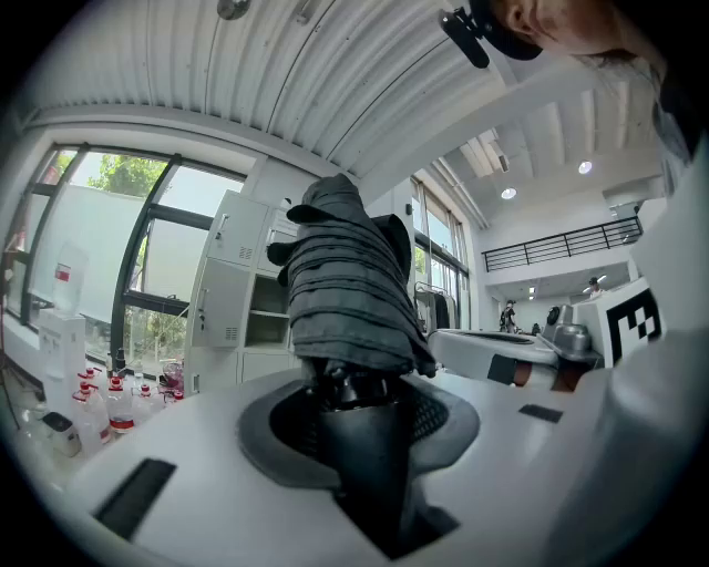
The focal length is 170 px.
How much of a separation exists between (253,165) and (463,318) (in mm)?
5600

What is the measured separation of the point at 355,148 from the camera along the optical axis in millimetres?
1527

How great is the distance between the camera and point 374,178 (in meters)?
1.659

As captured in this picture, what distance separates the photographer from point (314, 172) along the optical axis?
1.636 m

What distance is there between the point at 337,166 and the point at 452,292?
391.2cm

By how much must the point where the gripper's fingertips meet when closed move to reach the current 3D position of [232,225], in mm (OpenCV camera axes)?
(-718, -385, 702)

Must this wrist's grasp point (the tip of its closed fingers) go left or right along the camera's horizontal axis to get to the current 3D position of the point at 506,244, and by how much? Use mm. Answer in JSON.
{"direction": "right", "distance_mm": 5324}

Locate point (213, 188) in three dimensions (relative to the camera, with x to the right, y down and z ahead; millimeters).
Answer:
(-1490, -988, 1305)

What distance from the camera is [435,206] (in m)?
4.270

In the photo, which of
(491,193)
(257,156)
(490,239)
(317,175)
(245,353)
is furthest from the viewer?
(490,239)

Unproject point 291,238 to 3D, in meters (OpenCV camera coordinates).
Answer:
(-0.407, -0.284, 1.022)

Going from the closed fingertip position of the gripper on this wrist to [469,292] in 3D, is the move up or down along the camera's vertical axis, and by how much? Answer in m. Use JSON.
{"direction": "down", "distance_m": 0.283}

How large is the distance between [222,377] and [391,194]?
9.646 ft

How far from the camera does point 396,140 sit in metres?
1.353

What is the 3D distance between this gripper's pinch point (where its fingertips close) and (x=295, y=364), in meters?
1.002

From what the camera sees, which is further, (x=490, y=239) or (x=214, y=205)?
(x=490, y=239)

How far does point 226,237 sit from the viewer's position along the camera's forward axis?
2.589ft

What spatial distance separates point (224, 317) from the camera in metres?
0.699

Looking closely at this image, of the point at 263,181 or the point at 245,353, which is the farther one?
the point at 263,181

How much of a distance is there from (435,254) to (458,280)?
1.401 meters

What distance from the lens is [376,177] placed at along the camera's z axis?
1.652m

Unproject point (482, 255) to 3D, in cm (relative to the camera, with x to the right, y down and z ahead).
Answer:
(491.9, -105.5, 550.9)

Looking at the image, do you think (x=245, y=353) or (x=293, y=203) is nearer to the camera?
(x=245, y=353)

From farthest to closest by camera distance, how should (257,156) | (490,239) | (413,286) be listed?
1. (490,239)
2. (413,286)
3. (257,156)

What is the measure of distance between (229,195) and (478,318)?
6.001 meters

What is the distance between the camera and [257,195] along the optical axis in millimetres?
1311

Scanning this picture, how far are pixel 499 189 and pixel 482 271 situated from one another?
2.924 m
